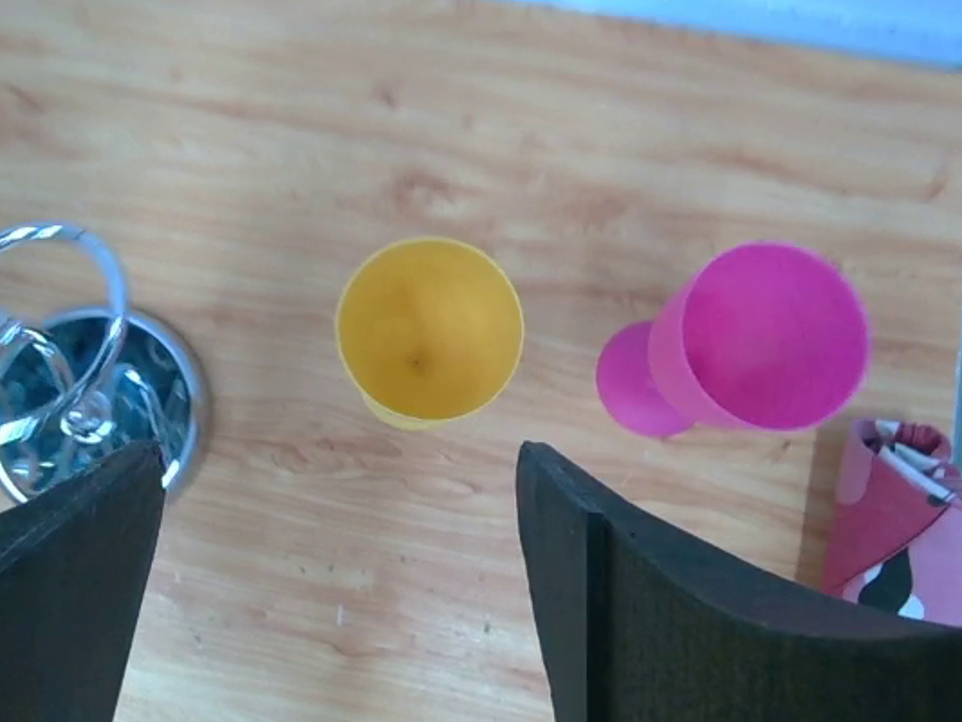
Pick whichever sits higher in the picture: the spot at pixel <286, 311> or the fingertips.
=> The spot at pixel <286, 311> is higher in the picture.
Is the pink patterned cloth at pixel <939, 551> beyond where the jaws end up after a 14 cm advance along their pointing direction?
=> nope
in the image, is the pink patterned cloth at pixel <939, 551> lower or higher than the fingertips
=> In the image, the pink patterned cloth at pixel <939, 551> appears lower than the fingertips.
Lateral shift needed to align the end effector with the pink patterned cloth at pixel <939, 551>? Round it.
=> Roughly 30 cm to the right.
